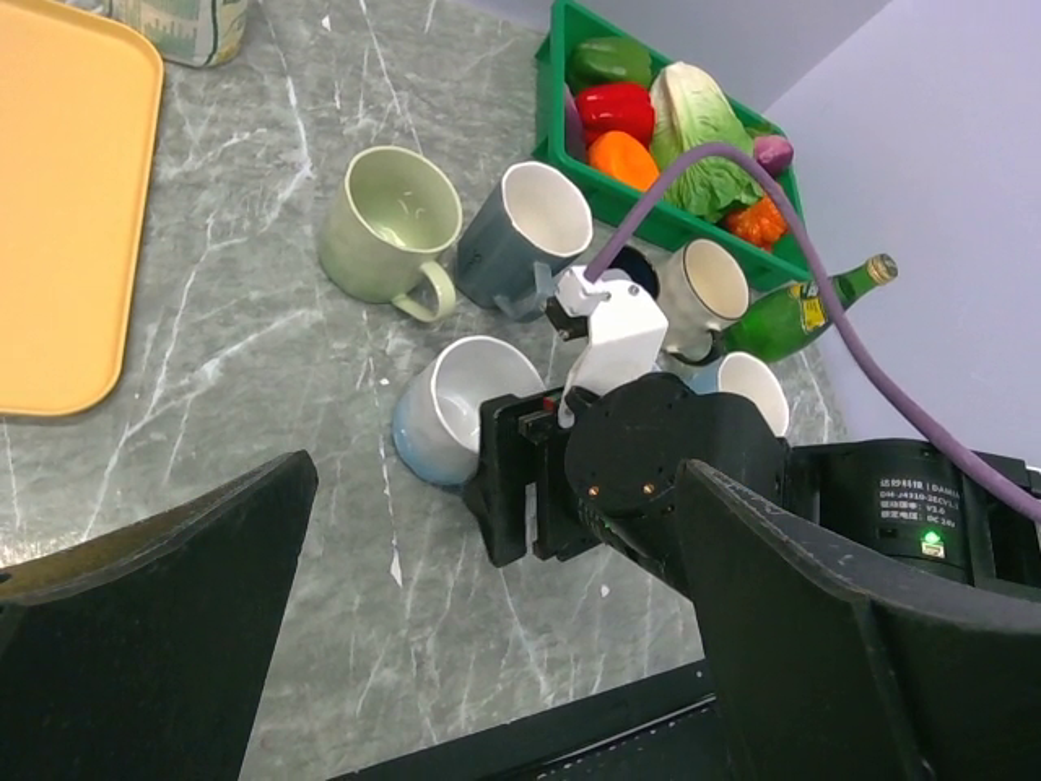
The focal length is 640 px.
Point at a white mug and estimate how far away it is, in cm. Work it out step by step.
Position in the image: (475, 370)
Edge pixels: (408, 466), (510, 346)
Size in pixels = sqrt((510 - 408)**2 + (466 - 346)**2) = 157 px
Actual size ~ 11.2 cm
Depth = focal length * actual size / size in pixels = 640 * 11.2 / 157 = 45.7 cm
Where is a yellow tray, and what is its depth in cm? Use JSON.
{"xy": [82, 80], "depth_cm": 44.5}
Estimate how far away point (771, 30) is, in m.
0.801
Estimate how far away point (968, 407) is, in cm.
71.1
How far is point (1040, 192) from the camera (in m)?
0.657
